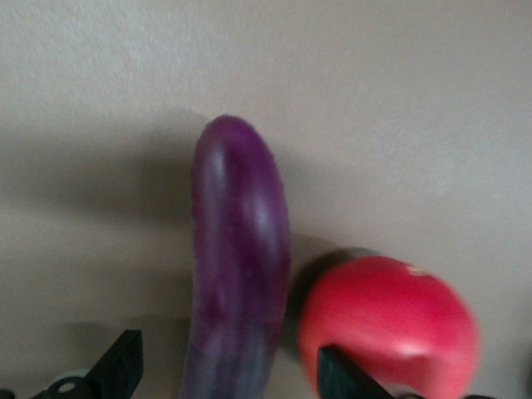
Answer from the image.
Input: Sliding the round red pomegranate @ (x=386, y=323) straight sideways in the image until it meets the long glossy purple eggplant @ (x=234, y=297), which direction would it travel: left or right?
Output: left
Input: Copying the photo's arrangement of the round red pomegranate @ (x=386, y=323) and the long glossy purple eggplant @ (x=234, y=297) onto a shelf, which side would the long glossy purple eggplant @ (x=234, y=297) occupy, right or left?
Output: left
